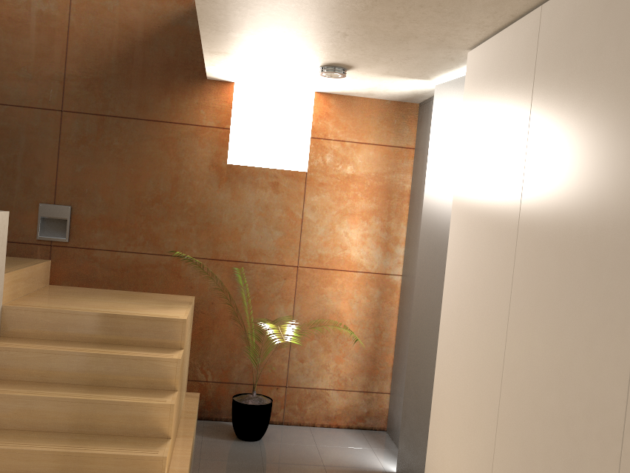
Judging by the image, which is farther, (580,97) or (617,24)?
(580,97)

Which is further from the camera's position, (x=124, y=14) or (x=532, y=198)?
(x=124, y=14)

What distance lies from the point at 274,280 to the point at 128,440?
1882 millimetres

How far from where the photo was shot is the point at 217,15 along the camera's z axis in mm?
3168

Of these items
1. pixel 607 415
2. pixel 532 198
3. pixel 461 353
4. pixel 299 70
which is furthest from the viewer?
pixel 299 70

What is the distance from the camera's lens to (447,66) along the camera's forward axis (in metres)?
3.79

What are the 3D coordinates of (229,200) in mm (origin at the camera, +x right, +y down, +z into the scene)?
(-634, -263, 4850)

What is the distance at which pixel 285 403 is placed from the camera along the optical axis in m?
4.97

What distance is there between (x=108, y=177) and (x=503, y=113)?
9.75ft

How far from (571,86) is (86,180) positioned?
350 centimetres

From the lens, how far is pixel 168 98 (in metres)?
4.76

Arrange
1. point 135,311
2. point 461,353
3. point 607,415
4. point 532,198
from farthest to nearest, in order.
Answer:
point 135,311 → point 461,353 → point 532,198 → point 607,415

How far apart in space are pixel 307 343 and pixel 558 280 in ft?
9.56

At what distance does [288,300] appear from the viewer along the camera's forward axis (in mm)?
4942

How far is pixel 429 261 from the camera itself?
13.3ft

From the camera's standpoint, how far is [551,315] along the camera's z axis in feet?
7.56

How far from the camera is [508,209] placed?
274 centimetres

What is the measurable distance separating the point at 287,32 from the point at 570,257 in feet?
6.18

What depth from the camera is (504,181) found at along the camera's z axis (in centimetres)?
280

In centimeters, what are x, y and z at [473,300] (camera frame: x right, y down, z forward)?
(72, 29, 301)

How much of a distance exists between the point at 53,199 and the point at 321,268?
79.5 inches

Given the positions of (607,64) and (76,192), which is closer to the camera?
(607,64)

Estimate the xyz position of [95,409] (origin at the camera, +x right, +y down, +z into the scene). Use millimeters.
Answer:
(-1125, 885, 3320)
